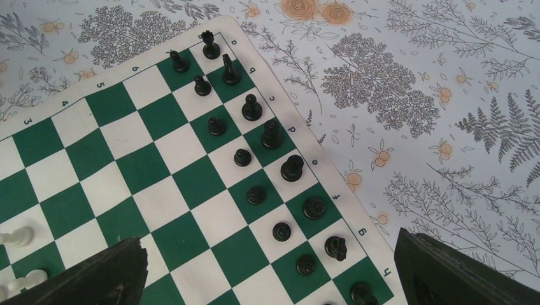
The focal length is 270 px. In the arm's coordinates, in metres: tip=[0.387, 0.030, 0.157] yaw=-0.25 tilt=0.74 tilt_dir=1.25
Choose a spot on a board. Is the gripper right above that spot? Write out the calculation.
Board: pixel (118, 171)
Where the gripper would land: (268, 244)
Error right in the image ≈ -0.138 m
Error up in the image ≈ 0.062 m
Image right, in the arm's axes = (cos(yaw), sin(yaw)) = (cos(-0.25), sin(-0.25)) = (0.969, -0.247)
Image up, in the arm's axes = (-sin(yaw), cos(yaw)) = (0.247, 0.969)
Move = error right × image right + error up × image up = -0.138 × (0.969, -0.247) + 0.062 × (0.247, 0.969) = (-0.118, 0.094) m
Target = tip + move = (0.387, 0.030) + (-0.118, 0.094) = (0.269, 0.124) m
Distance to move = √((-0.118)² + 0.094²) = 0.151 m
Lined up (within 0.02 m)? 0.151 ≥ 0.02, so no
